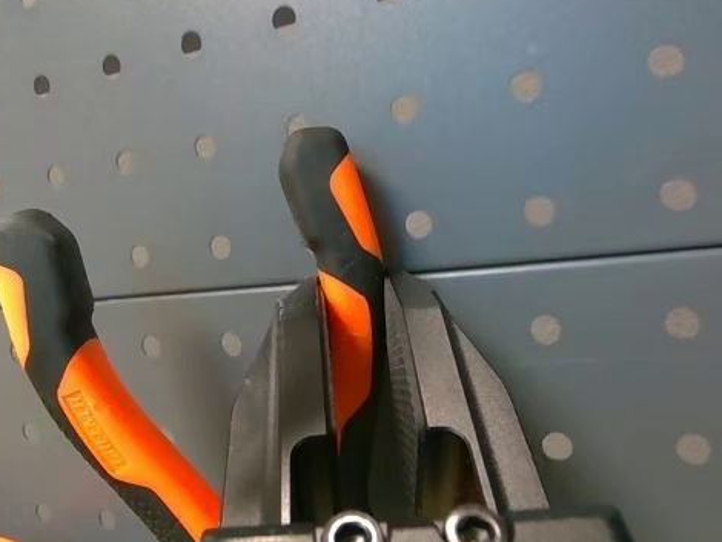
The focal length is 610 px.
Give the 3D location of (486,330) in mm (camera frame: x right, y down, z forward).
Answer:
(27, 13, 131)

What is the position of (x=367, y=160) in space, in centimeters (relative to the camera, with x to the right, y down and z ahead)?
(0.1, -2.5, 13.6)

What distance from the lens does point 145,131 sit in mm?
153

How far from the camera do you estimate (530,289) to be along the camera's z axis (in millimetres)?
128

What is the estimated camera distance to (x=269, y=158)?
0.143m

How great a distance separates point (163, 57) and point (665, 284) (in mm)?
127

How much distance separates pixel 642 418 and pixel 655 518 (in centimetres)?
2.0

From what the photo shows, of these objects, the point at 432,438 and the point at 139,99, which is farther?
the point at 139,99

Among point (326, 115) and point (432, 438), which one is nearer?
point (432, 438)

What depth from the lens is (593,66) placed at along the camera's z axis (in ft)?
0.396

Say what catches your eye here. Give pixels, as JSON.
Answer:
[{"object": "orange-and-black pliers", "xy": [85, 383]}]

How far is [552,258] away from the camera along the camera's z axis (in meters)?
0.126

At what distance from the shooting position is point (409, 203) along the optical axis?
13.4cm

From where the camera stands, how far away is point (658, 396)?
0.122 m

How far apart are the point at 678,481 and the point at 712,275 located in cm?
4.1

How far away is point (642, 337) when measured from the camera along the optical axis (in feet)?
0.400

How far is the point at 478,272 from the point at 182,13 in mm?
97
